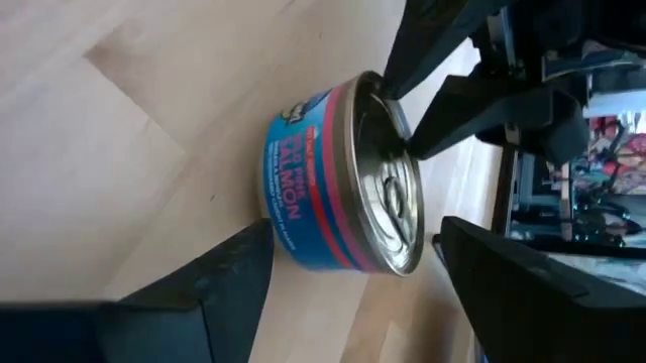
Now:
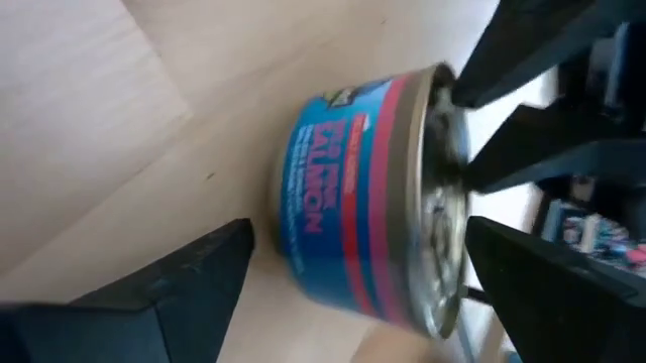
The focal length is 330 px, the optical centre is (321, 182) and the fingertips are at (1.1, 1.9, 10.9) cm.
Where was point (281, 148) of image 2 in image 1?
[258, 163]
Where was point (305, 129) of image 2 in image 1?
[273, 145]
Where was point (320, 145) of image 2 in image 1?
[286, 155]
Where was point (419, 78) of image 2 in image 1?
[346, 90]
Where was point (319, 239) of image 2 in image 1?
[300, 223]
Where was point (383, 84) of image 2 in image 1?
[323, 98]
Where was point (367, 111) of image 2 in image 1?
[314, 123]
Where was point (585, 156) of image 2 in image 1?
[499, 110]
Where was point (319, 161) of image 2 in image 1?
[288, 167]
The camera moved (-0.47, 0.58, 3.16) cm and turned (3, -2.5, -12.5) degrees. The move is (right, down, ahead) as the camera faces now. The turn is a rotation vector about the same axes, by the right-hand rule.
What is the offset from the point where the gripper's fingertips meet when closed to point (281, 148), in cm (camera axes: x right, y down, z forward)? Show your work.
Same point in image 1: (258, 163)
Lens distortion: small
Without the rotation = (258, 163) rotated by (-3, 2.5, 12.5) degrees = (277, 169)
Parallax in y = 169 - 148 = 21 px
Pixels from centre = 169 - 182 = -13 px
Depth = (focal length × move down - pixels from centre × move ahead) / parallax = (330 × 0.58 - (-13) × 3.16) / 21 = (191.4 - (-41.08)) / 21 = 232.48 / 21 = 11.1 cm
Right of the camera = (x - centre x) × depth / focal length = (281 - 321) × 11.1 / 330 = -1.3 cm
Down from the camera = (y - centre y) × depth / focal length = (148 - 182) × 11.1 / 330 = -1.1 cm
From the fingertips = (right, down, depth) - fingertips = (-1.3, -1.1, 11.1) - (1.1, 1.9, 10.9) = (-2.4, -3.0, 0.2) cm
Would the fingertips close on that exact spot? no
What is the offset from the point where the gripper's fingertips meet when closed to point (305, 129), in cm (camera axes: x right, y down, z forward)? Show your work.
Same point in image 1: (273, 145)
Lens distortion: small
Without the rotation = (273, 145) rotated by (-3, 2.5, 12.5) degrees = (295, 155)
Parallax in y = 155 - 129 = 26 px
Pixels from centre = 155 - 182 = -27 px
Depth = (focal length × move down - pixels from centre × move ahead) / parallax = (330 × 0.58 - (-27) × 3.16) / 26 = (191.4 - (-85.32)) / 26 = 276.72 / 26 = 10.6 cm
Right of the camera = (x - centre x) × depth / focal length = (305 - 321) × 10.6 / 330 = -0.5 cm
Down from the camera = (y - centre y) × depth / focal length = (129 - 182) × 10.6 / 330 = -1.7 cm
From the fingertips = (right, down, depth) - fingertips = (-0.5, -1.7, 10.6) - (1.1, 1.9, 10.9) = (-1.6, -3.6, -0.3) cm
Would the fingertips close on that exact spot? no
